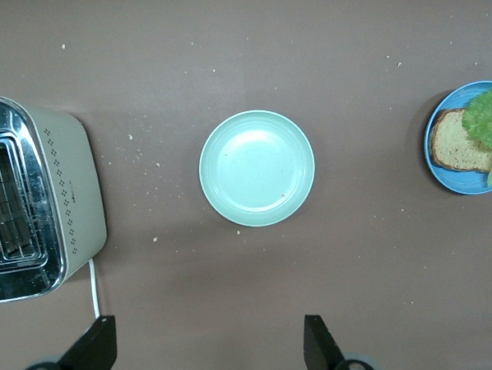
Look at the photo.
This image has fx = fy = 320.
| the toaster left or right of hand | left |
| side offset the blue plate near 257,161 | right 0.05 m |
| the blue plate near 257,161 depth (from camera) | 0.56 m |
| Gripper-view vertical move to the blue plate near 257,161 | up |
